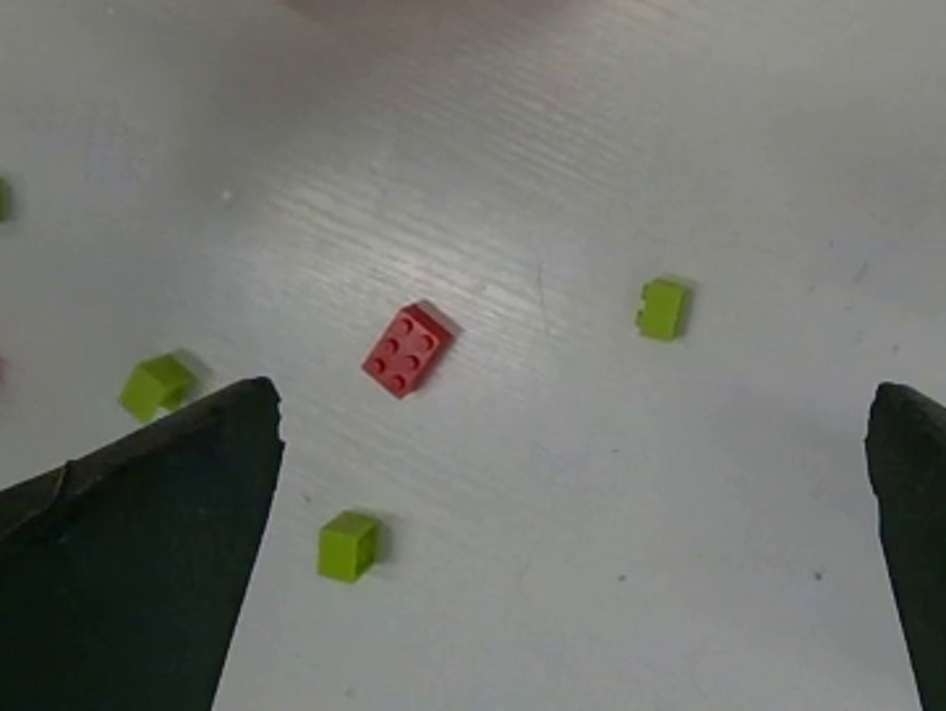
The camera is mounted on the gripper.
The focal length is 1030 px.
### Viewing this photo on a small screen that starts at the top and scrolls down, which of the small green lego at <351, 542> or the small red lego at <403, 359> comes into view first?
The small red lego

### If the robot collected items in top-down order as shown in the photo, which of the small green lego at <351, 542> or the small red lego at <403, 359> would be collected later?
The small green lego

